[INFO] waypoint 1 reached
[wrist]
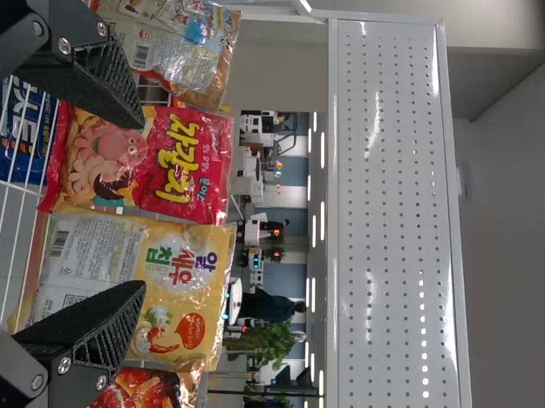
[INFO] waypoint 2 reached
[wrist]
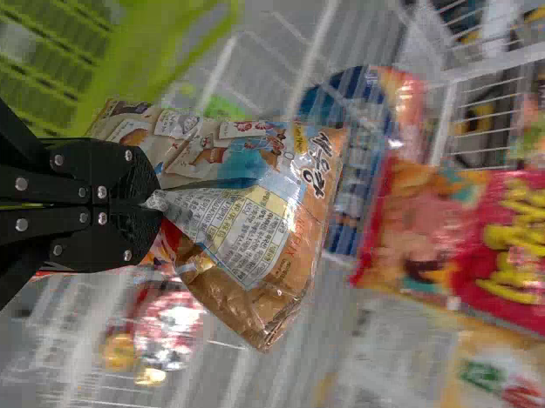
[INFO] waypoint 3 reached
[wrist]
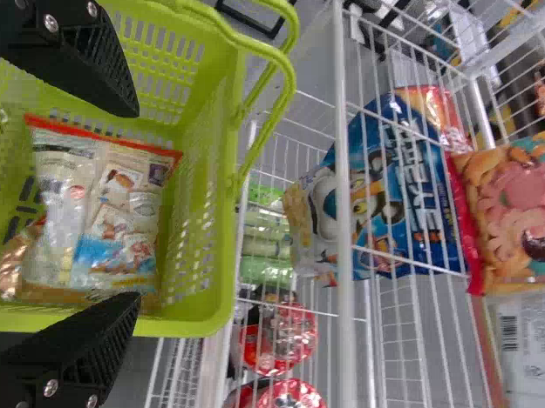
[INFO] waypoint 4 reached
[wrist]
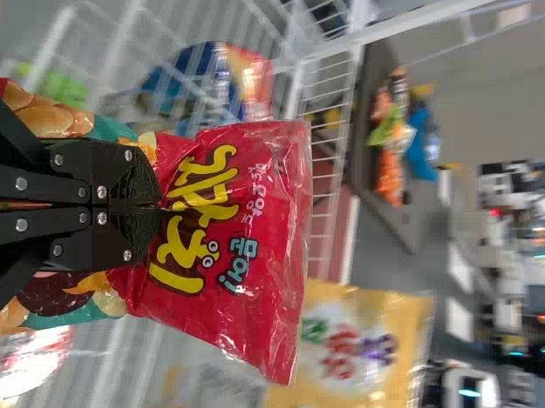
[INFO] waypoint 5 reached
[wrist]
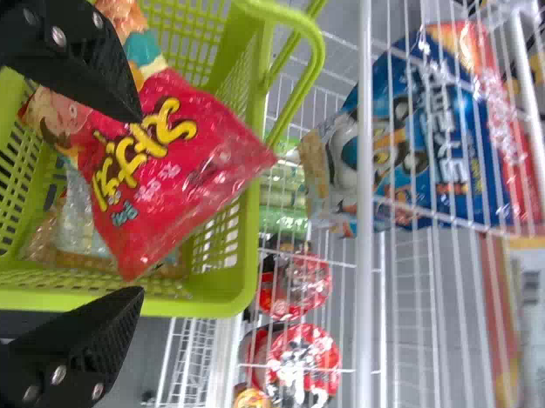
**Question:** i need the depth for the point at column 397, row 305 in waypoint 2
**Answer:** 350 millimeters from the camera.

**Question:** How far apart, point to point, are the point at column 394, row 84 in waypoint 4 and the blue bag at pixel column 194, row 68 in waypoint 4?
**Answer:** 1105 millimeters or so.

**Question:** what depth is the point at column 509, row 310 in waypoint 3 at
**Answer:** The depth is 309 millimeters.

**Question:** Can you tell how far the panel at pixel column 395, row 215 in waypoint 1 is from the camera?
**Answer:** Somewhere near 487 millimeters.

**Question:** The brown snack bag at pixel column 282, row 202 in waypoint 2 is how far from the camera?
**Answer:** I'd estimate 174 millimeters.

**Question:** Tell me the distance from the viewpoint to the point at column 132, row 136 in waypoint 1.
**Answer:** Around 421 millimeters.

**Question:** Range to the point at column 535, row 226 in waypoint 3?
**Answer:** About 298 millimeters from the camera.

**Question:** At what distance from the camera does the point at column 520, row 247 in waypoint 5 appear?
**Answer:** The depth is 314 millimeters.

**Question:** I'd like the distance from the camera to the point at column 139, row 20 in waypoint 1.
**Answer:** Around 456 millimeters.

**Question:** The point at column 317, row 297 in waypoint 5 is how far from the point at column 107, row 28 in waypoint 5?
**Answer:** It comes to 538 millimeters.

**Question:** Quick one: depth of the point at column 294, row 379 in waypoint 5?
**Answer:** It's about 547 millimeters away.

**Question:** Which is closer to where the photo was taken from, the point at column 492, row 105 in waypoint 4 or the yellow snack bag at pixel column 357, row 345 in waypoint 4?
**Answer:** Going with the yellow snack bag at pixel column 357, row 345 in waypoint 4.

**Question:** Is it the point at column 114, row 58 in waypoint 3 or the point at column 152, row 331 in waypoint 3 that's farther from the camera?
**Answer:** The point at column 152, row 331 in waypoint 3 is farther.

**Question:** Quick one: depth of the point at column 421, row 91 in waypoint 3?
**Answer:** It's about 483 millimeters away.

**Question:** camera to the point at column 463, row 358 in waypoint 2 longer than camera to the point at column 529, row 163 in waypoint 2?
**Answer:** No.

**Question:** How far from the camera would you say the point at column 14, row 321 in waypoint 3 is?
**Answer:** 231 millimeters from the camera.

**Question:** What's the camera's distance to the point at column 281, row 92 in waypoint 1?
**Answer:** Close to 2368 millimeters.

